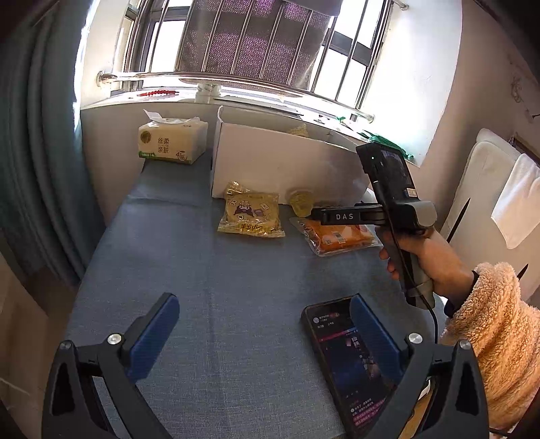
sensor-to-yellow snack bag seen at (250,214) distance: 27.7 centimetres
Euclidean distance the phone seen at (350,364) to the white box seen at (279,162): 27.5 centimetres
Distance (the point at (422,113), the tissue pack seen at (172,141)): 92.2 centimetres
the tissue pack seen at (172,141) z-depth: 35.5 centimetres
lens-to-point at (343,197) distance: 36.9 centimetres
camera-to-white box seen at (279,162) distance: 29.6 centimetres
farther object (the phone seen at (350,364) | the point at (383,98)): the point at (383,98)
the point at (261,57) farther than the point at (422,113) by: 9.5 centimetres
